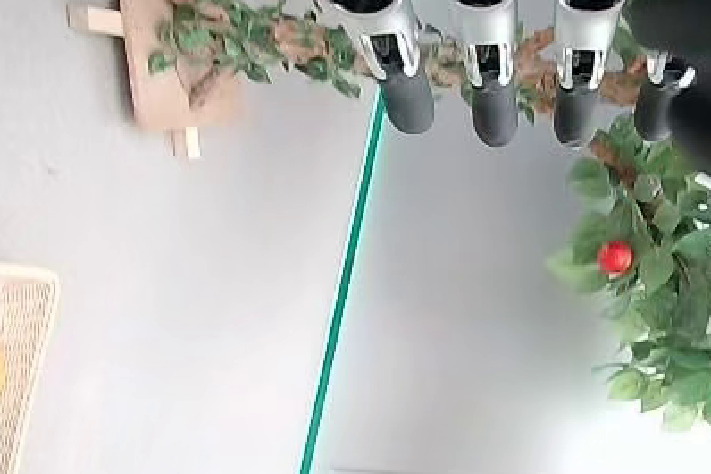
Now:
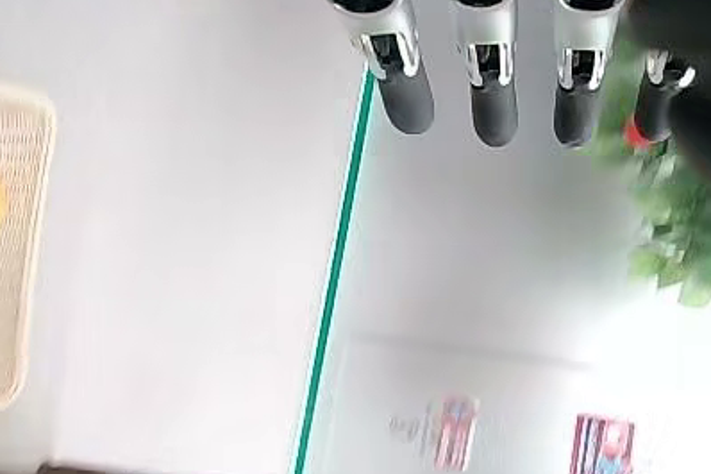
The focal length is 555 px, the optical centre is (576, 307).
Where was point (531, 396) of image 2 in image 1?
out of view
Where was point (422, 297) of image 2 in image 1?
[408, 425]
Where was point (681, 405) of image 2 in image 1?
out of view
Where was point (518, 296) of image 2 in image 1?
[506, 418]
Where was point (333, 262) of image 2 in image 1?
[317, 394]
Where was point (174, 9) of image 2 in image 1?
[179, 177]
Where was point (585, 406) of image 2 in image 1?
out of view
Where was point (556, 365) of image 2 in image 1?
out of view
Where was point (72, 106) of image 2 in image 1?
[74, 275]
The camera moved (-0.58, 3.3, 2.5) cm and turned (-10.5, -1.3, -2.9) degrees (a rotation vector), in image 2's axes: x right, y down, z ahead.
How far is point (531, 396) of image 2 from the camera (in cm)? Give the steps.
In image 1: out of view, so can't triangulate
Depth ≈ 122.7 cm
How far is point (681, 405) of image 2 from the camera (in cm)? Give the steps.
In image 1: out of view, so can't triangulate
Depth ≈ 124.1 cm
